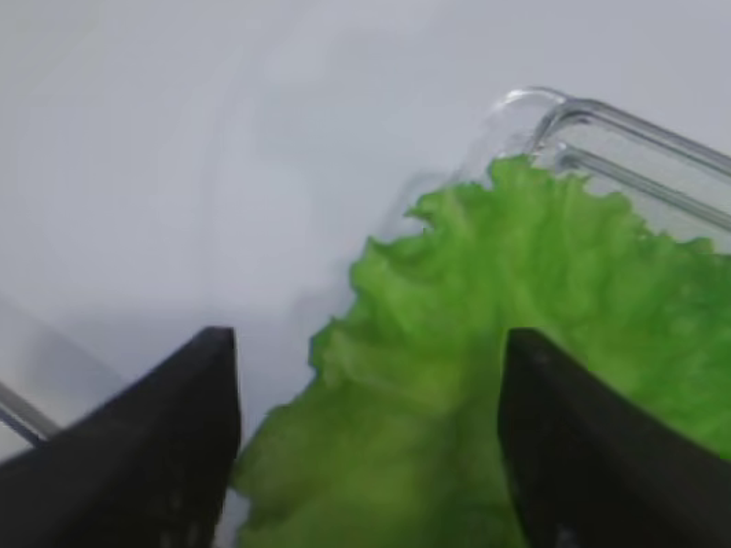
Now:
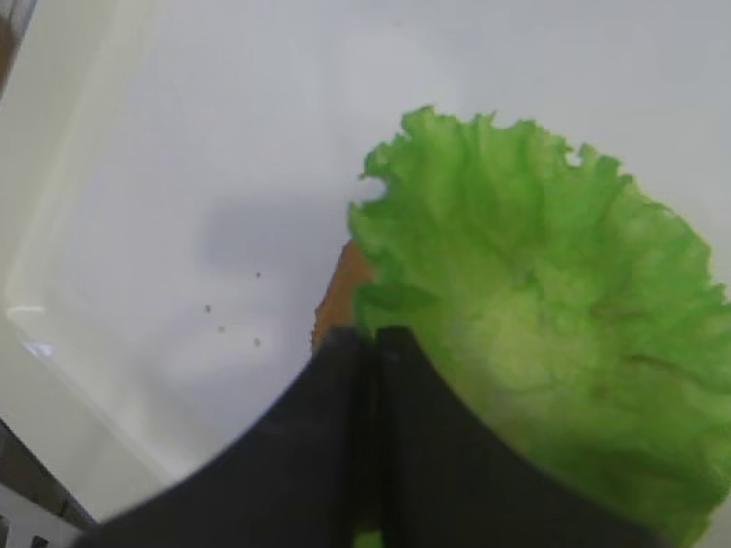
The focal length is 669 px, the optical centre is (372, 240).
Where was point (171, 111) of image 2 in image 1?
out of view
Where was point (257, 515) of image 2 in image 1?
on the gripper
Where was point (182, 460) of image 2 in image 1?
out of view
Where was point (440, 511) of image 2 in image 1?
on the gripper
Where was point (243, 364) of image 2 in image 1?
out of view
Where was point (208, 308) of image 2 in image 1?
out of view
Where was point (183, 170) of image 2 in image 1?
out of view
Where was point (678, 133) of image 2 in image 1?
out of view
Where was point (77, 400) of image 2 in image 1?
out of view
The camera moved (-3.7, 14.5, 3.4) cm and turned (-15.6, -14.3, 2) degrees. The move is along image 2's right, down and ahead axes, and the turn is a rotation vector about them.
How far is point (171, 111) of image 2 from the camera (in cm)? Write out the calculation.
Match in image 1: out of view, so can't triangulate
Depth by eye ≈ 24.1 cm
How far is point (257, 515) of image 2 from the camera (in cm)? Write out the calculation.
Match in image 1: it moves with the camera, so can't triangulate
Depth by eye ≈ 6.0 cm
